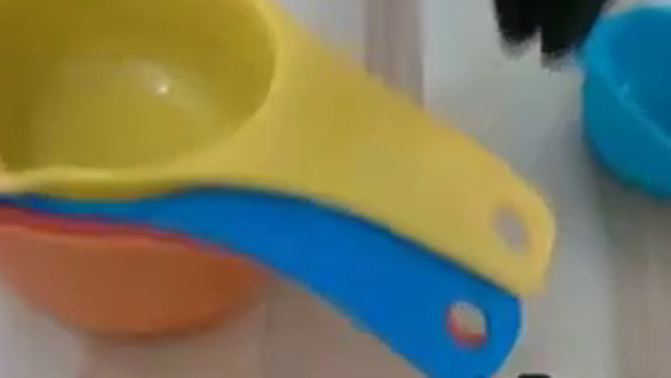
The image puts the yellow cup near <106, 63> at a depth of 204 millimetres.
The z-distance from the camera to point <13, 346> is 204 millimetres.
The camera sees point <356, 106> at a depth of 179 millimetres.
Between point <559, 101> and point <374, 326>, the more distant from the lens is point <559, 101>.
